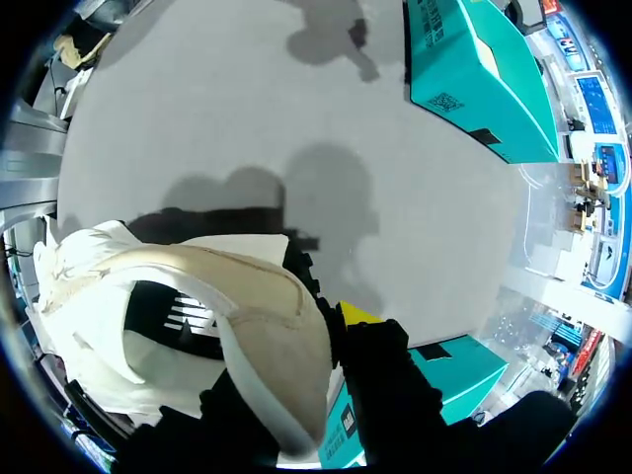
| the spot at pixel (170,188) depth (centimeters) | 20.5 |
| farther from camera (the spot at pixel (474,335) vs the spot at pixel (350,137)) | spot at pixel (474,335) |
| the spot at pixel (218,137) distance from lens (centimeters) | 21.0 |
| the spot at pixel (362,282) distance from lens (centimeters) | 26.9 |
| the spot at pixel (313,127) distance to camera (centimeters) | 22.9 |
